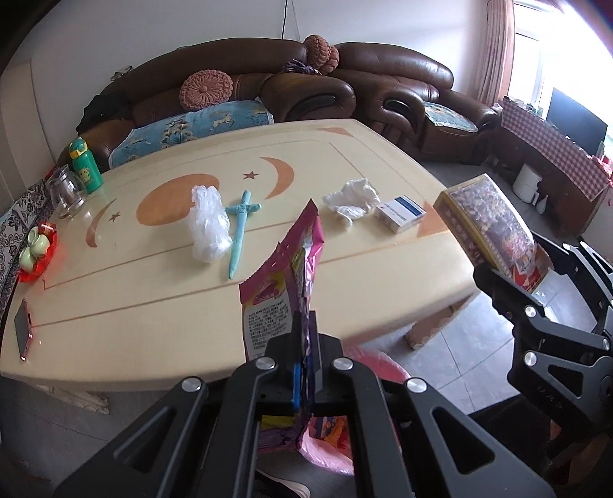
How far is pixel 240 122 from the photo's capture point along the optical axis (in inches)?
40.52

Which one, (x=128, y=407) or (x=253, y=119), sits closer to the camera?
(x=128, y=407)

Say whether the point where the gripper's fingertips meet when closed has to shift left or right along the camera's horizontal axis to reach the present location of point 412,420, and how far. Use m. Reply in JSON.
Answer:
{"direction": "right", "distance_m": 0.033}

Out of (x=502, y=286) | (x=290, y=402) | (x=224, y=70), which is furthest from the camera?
(x=224, y=70)

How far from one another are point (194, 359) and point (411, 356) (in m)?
0.698

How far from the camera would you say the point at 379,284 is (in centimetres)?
32.5

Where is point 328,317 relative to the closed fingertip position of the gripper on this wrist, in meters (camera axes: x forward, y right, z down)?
(0.162, 0.032, 0.041)

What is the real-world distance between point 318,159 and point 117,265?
1.722 feet

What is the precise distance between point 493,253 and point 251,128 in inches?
33.38

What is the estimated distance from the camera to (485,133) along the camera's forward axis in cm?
138.2

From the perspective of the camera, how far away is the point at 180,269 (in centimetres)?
34.1

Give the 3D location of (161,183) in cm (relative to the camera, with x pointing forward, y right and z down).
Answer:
(52.2, -38.2, -20.0)

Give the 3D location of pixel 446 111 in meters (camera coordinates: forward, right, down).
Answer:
(1.344, 1.139, -1.170)

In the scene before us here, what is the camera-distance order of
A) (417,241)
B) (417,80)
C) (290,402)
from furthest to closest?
(417,80) → (417,241) → (290,402)

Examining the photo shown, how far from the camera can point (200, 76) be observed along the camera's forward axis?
1.117m

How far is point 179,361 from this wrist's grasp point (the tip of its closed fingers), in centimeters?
21.8

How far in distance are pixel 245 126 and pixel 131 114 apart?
1047 mm

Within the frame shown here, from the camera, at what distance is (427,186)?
0.503 meters

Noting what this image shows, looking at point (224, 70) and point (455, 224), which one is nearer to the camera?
point (455, 224)

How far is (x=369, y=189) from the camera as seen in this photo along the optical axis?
38.9cm

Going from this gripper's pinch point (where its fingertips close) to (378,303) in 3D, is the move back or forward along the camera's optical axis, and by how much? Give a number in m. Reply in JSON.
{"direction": "forward", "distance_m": 0.175}

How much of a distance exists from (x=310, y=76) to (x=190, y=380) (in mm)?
1454

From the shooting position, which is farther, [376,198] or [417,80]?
[417,80]

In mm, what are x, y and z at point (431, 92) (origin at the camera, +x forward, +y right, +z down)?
(1559, 1205, -1554)

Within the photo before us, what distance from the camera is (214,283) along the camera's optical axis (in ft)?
1.067

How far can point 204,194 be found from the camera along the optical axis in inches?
14.07

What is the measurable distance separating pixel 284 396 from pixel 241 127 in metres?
1.228
